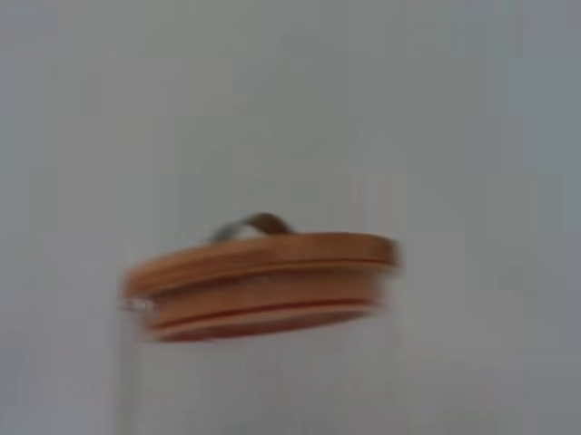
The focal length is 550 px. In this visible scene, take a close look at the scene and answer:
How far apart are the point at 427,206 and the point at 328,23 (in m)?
0.128

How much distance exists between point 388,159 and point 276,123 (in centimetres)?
7.6

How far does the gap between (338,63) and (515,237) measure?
0.142m

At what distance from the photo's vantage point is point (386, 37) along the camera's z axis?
324 mm

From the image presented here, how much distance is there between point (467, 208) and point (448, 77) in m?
0.075

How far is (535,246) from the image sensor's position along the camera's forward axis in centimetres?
28.9

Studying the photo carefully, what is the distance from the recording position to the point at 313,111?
333 mm

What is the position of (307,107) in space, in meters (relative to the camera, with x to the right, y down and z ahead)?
(0.006, -0.068, 0.335)

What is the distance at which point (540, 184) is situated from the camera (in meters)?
0.291

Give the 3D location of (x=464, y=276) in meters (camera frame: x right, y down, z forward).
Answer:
(0.089, 0.031, 0.294)

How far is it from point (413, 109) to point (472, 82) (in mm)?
34

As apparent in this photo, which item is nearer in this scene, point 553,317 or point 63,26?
point 553,317

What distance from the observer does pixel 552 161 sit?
29.0 centimetres

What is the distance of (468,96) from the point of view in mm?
304

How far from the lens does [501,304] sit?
0.287m

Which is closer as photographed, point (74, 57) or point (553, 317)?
point (553, 317)

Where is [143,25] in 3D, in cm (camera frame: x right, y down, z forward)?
(-10.6, -13.5, 38.6)

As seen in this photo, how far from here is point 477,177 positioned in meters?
0.299

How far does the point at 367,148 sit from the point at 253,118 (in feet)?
0.257

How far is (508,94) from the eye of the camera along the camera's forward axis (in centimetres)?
29.8
